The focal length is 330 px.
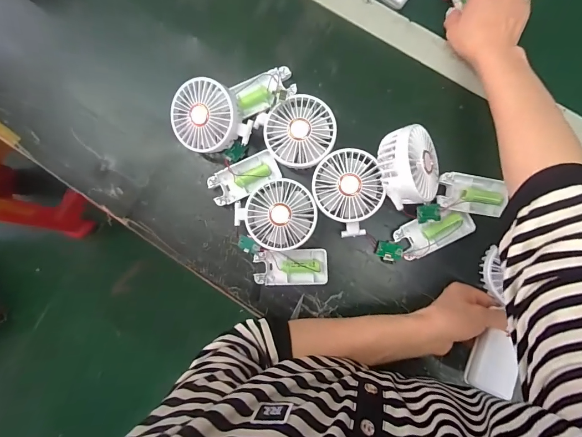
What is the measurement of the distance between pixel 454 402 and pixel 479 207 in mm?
216

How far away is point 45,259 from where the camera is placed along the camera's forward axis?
1241 mm

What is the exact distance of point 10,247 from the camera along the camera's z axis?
3.977ft

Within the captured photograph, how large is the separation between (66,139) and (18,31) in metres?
0.20

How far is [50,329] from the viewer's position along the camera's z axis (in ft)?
4.11

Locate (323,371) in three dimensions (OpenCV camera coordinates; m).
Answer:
(0.030, 0.141, 0.301)

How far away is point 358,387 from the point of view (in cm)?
29.1

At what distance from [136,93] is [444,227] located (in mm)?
455

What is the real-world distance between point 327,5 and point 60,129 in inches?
16.21

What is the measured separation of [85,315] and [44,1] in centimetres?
115.0

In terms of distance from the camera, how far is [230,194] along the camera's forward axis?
0.44m

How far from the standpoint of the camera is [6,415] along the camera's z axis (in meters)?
1.26

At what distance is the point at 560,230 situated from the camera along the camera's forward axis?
254mm

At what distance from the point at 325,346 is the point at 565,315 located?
0.23 m

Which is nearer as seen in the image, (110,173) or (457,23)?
(457,23)

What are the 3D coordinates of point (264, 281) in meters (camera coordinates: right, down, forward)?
(-0.034, 0.082, 0.424)

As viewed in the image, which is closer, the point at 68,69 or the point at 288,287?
the point at 288,287

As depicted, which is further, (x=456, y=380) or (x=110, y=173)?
(x=110, y=173)

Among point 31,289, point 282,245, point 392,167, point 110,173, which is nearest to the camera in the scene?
point 392,167

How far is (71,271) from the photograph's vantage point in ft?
4.12

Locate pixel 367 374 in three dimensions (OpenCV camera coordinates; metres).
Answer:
(0.074, 0.152, 0.317)

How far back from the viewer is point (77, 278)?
126.0cm

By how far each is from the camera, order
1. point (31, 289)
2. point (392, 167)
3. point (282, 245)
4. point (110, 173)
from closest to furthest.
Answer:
point (392, 167) < point (282, 245) < point (110, 173) < point (31, 289)
